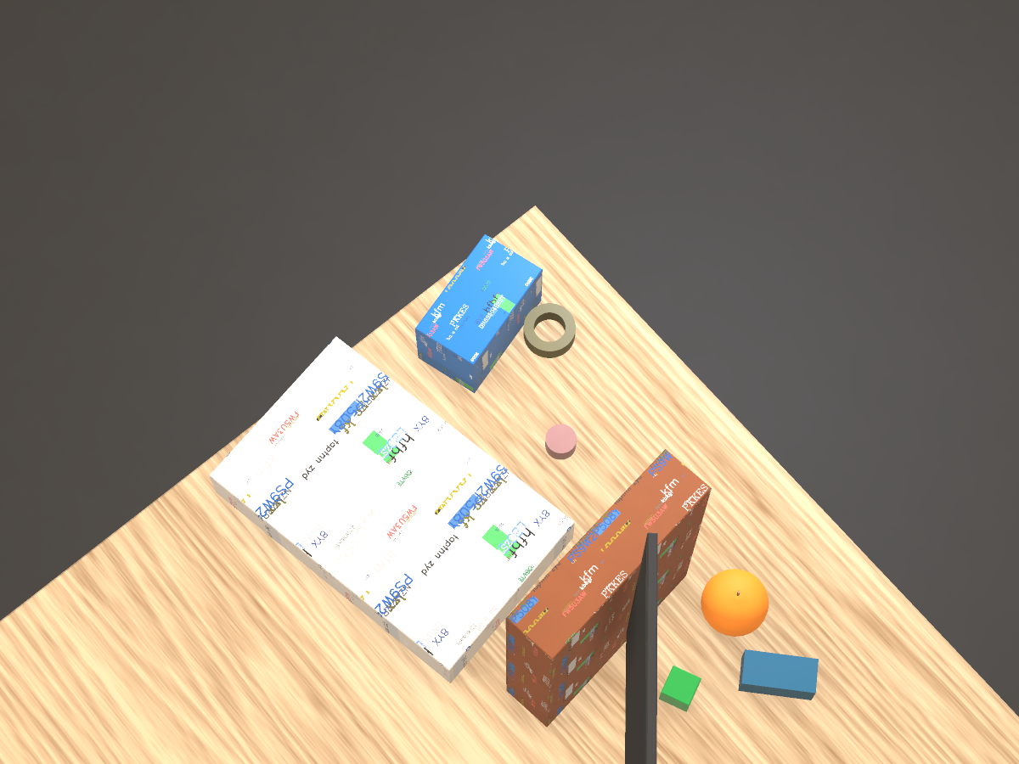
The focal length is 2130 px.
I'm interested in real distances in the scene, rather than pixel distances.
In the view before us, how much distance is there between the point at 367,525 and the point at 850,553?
1.554ft

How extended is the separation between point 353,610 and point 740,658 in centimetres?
37.6

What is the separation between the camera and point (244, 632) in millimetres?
2056

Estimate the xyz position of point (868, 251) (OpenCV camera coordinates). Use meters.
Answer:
(0.493, -0.179, 2.925)

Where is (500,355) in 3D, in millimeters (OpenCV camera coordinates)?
(-9, -27, 2150)

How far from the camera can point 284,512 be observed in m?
2.04

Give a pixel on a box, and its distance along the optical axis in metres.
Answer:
(393, 508), 2.043 metres

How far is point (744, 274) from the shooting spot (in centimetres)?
291.3

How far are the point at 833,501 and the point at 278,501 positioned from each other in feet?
3.27

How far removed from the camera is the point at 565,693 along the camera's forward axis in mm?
1960

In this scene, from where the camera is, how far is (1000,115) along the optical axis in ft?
9.84

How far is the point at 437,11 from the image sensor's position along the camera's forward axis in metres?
3.06

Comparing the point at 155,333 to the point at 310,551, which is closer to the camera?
the point at 310,551

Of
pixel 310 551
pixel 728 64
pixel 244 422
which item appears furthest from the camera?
pixel 728 64

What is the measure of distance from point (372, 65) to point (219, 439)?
594 millimetres

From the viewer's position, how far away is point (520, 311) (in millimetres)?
2123

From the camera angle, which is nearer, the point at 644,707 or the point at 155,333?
the point at 644,707

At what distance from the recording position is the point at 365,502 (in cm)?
204.5
